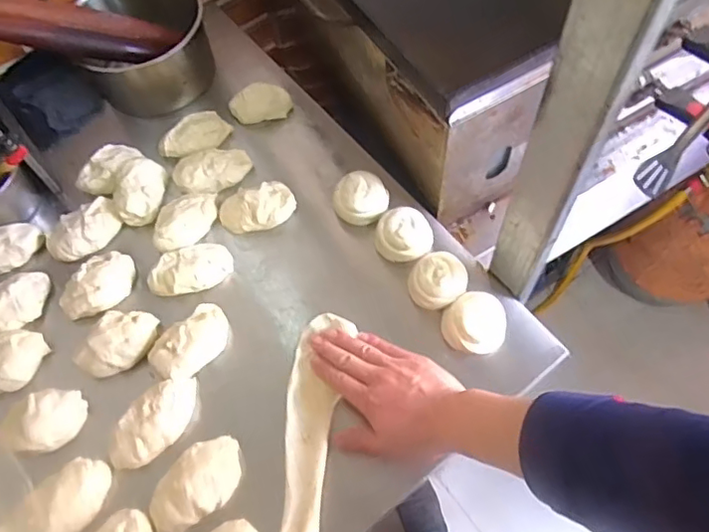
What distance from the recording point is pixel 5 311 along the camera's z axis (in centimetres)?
69.0

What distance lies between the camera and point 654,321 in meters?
1.587

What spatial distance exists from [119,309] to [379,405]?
35.8 centimetres

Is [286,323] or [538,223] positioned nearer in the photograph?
[538,223]

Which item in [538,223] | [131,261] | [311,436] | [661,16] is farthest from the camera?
[131,261]

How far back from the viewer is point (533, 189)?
51.9cm

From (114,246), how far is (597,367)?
4.530 ft

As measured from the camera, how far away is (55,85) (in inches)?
33.24

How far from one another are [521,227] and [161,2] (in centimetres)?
61.7

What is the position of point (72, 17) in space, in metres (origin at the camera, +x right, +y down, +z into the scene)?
(-0.376, -0.332, 0.770)

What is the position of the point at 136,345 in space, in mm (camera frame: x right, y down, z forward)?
(-252, 92, 675)

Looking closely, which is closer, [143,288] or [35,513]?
[35,513]

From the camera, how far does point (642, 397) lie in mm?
1595

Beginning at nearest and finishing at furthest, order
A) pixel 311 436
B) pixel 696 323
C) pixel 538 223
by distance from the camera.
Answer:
pixel 538 223, pixel 311 436, pixel 696 323

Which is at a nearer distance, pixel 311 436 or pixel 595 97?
pixel 595 97

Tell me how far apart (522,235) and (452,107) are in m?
0.146

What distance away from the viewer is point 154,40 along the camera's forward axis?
32.26 inches

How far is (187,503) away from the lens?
1.894 feet

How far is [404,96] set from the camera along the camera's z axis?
2.139ft

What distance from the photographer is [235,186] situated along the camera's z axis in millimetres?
779

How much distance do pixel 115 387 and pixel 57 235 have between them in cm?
21.3

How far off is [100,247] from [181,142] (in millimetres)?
176

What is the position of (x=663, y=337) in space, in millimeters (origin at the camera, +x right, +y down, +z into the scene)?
(852, 196, 1580)
